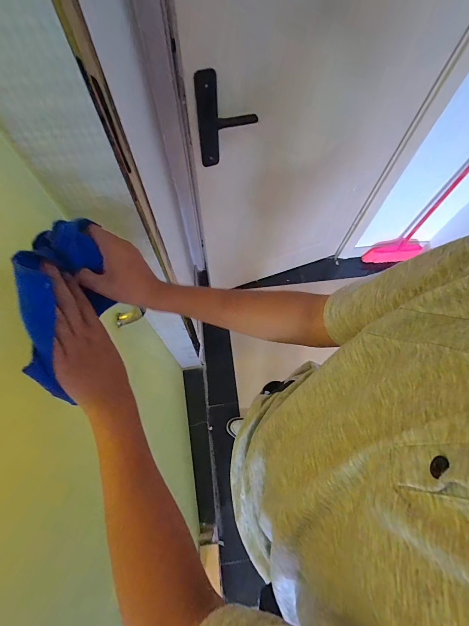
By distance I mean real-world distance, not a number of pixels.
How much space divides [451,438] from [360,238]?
1.684m

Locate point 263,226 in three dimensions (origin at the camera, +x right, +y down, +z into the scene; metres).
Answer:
(0.132, -0.396, 1.313)

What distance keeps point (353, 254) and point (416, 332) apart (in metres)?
1.591

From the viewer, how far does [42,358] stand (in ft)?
0.968

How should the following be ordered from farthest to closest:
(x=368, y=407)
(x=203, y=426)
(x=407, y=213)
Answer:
(x=407, y=213), (x=203, y=426), (x=368, y=407)

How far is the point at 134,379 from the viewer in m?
1.249

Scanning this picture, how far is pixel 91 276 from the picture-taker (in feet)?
1.215

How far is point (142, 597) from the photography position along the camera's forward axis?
0.239m

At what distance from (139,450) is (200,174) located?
3.068 ft

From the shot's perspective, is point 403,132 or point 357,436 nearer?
point 357,436

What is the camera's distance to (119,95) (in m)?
0.757

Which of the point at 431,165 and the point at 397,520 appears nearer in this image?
the point at 397,520

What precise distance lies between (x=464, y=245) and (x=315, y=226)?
4.074 ft

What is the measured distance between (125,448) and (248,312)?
0.753 ft

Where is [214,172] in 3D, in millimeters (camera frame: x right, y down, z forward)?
(-71, -488, 988)

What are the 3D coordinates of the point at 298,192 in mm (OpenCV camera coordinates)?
(255, -477, 1132)

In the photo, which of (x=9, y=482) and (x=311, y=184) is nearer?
(x=9, y=482)

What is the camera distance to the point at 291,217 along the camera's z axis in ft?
4.187

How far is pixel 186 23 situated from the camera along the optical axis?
0.566 m

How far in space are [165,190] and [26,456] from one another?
92.5cm

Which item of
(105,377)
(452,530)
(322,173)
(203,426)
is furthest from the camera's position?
(203,426)

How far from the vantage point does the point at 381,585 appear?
17.3cm

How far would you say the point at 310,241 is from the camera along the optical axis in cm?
150.2
